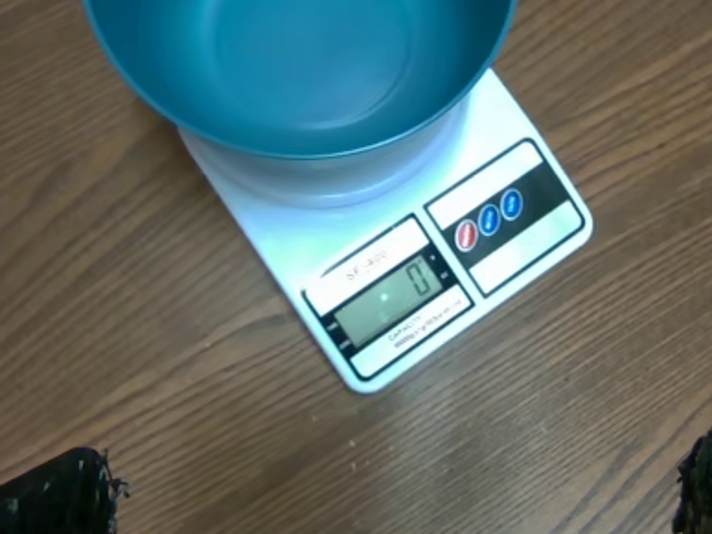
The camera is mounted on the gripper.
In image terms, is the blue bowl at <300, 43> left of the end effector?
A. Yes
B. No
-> A.
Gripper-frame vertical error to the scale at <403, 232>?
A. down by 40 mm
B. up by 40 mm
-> A.
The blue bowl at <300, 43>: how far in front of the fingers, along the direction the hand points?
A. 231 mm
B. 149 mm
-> A.
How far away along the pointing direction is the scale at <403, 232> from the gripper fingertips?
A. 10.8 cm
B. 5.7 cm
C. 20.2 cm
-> C.
